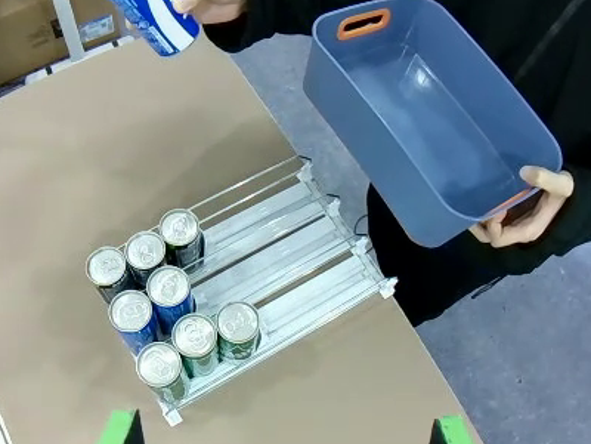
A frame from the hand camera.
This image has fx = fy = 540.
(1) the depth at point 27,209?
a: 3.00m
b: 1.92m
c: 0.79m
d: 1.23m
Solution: c
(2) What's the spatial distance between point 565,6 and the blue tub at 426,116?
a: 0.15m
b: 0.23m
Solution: b
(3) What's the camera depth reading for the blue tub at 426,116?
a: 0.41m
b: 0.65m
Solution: b
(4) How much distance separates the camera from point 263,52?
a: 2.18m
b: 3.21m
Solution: a
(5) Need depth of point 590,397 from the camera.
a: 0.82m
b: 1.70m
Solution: b
